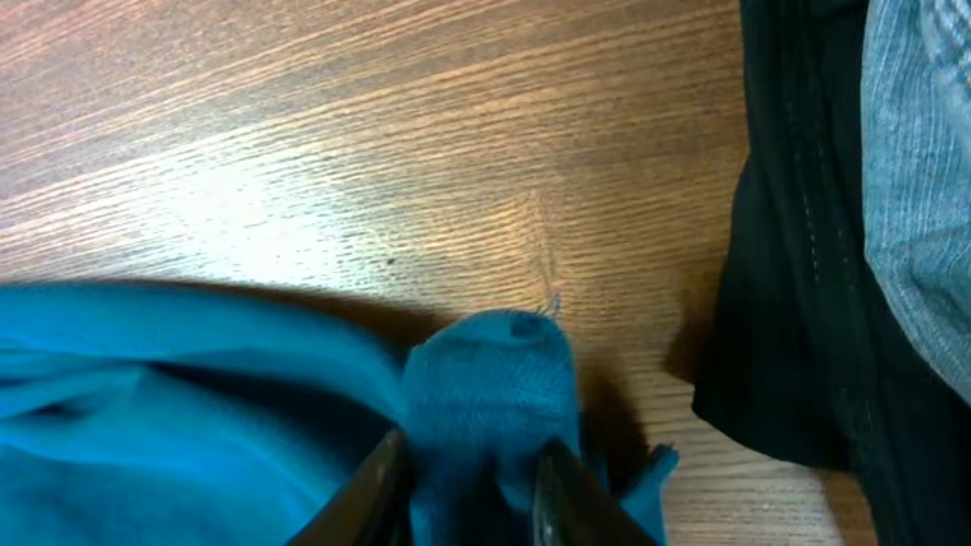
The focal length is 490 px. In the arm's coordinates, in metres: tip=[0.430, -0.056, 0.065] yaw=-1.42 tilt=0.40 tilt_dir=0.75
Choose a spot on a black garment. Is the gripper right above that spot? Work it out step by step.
Black garment: at (821, 392)
Spot straight below the gripper: (479, 452)
Gap right in the image ≈ 0.077 m
Gap up in the image ≈ 0.001 m
Image right, in the arm's axes = (cos(yaw), sin(yaw)) = (cos(-1.42), sin(-1.42)) = (0.150, -0.989)
Image up, in the arm's axes = (-sin(yaw), cos(yaw)) = (0.989, 0.150)
Move = gap right · image right + gap up · image up = 0.077 · (0.150, -0.989) + 0.001 · (0.989, 0.150) = (0.013, -0.076) m
Target = tip + move = (0.430, -0.056) + (0.013, -0.076) = (0.443, -0.132) m
Distance to move = √(0.013² + (-0.076)²) = 0.077 m
Lined up (within 0.02 m)? 0.077 ≥ 0.02, so no
